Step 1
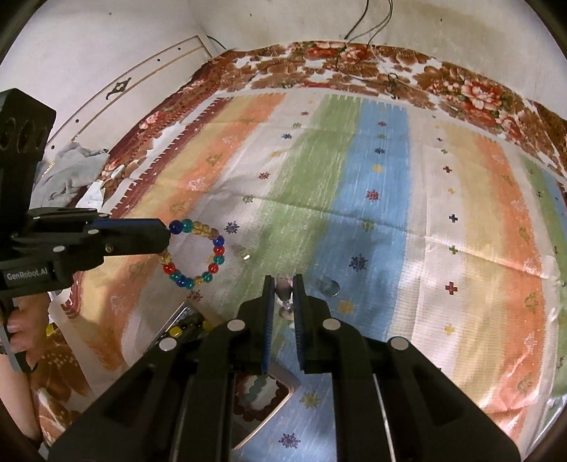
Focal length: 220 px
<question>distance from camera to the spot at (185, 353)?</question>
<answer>67 mm.</answer>
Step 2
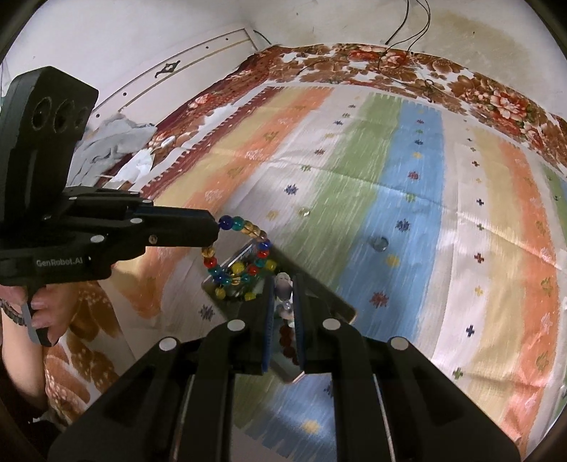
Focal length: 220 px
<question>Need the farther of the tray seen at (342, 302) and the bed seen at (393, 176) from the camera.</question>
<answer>The bed.</answer>
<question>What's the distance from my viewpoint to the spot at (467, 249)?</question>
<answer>242 mm.</answer>
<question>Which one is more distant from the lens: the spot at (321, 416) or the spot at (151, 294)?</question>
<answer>The spot at (151, 294).</answer>
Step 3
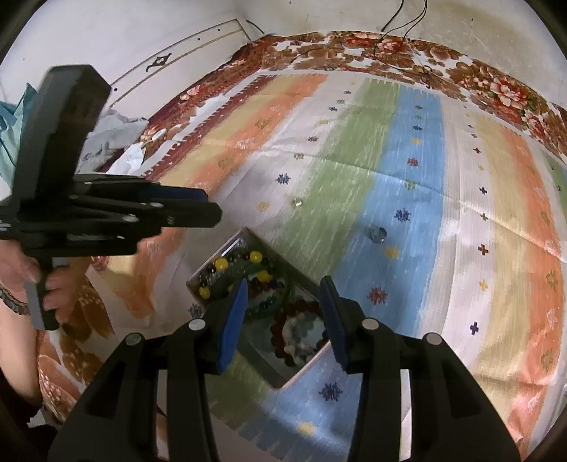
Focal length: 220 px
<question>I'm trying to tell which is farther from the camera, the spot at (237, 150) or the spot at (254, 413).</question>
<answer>The spot at (237, 150).</answer>
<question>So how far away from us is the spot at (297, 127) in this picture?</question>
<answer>421 mm.</answer>
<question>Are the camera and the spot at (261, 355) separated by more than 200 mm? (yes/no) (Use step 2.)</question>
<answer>No.</answer>
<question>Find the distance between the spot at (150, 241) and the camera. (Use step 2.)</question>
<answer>102 mm.</answer>
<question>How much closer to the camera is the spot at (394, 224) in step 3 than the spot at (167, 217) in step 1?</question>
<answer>100 mm.</answer>
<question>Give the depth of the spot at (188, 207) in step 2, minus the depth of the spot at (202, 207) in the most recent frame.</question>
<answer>248 mm.</answer>
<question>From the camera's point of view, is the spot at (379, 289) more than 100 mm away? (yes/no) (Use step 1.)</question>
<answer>Yes.</answer>
